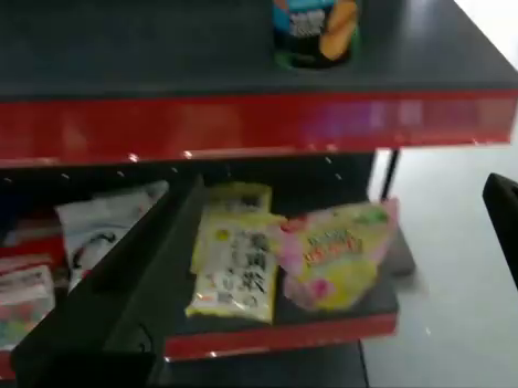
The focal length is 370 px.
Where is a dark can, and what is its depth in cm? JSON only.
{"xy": [314, 22], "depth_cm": 22.7}
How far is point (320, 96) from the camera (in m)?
0.243
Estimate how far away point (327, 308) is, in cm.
59.0
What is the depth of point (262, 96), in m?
0.237
